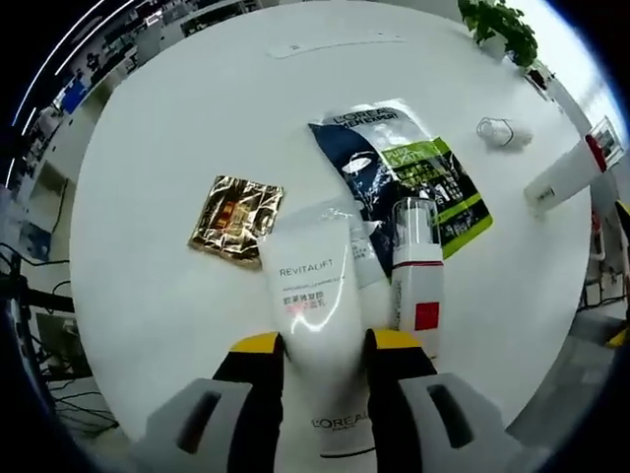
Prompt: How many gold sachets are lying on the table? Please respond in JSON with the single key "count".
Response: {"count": 1}

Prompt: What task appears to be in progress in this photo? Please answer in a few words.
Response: Grasping a white cosmetic tube.

Prompt: Compare the depth of the white table located at (157, 296) and the white bottle located at (417, 286). Which is farther? Tell me briefly.
Response: The white table is further away.

Prompt: How far away does the white Revitalift tube located at (313, 286) sit from the point where this was shot? No need to be exact. Use a full sentence.
Response: The white Revitalift tube located at (313, 286) sits about 118 millimeters away.

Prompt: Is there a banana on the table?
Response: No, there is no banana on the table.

Prompt: For this image, determine the depth of the gold sachet located at (236, 215). No need to be exact. Tell me briefly.
Response: It's 147 millimeters away.

